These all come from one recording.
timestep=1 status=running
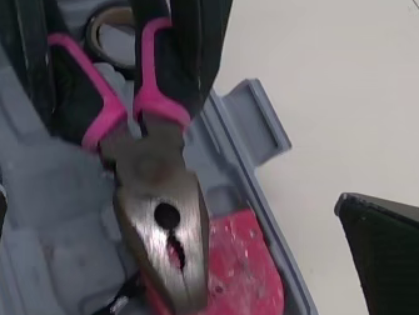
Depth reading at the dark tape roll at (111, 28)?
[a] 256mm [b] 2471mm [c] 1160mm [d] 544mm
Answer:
[a]
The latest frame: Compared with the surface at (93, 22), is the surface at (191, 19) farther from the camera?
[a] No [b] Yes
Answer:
[a]
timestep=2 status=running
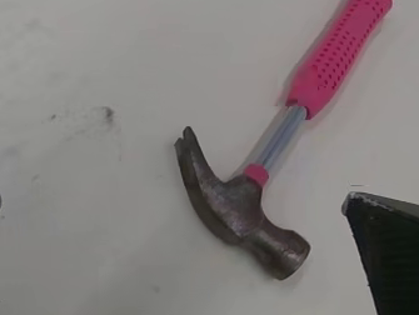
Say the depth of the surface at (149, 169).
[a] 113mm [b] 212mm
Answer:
[b]
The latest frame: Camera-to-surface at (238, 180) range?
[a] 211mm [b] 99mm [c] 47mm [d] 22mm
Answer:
[a]
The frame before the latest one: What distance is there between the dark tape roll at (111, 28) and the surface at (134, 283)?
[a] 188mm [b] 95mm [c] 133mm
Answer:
[c]
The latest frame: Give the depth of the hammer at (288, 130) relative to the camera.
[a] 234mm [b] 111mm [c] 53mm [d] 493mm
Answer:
[a]
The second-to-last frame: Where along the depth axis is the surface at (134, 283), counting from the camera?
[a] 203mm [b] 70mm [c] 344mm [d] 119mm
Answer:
[a]
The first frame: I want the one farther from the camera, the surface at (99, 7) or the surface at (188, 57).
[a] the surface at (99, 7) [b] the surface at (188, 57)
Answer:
[a]
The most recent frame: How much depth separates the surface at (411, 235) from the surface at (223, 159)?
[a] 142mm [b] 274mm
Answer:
[a]
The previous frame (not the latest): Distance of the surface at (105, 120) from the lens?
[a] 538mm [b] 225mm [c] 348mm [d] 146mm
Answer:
[d]
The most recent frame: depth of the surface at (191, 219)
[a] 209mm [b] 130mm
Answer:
[a]
